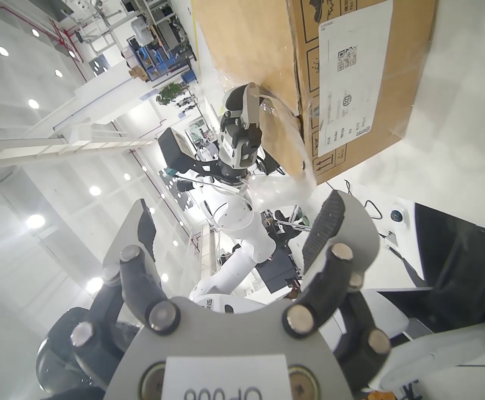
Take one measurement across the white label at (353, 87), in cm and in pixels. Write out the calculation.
Actual size ≈ 12.4 cm
Endpoints: (351, 140), (356, 10)
Apparent size = √((356 - 351)² + (140 - 10)²) = 130 px
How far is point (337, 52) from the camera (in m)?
0.138
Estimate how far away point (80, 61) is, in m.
5.508
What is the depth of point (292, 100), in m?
0.171
